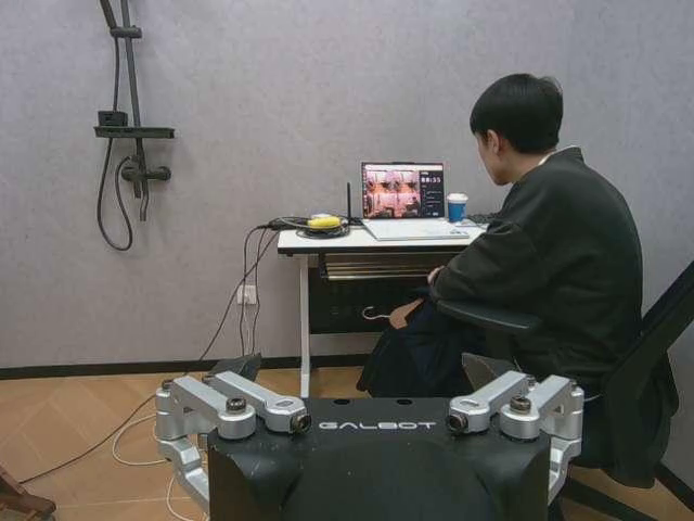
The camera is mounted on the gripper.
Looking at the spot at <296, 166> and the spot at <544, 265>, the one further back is the spot at <296, 166>.
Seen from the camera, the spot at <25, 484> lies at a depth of 1.4 meters.
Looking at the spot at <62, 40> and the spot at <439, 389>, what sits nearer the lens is the spot at <439, 389>.
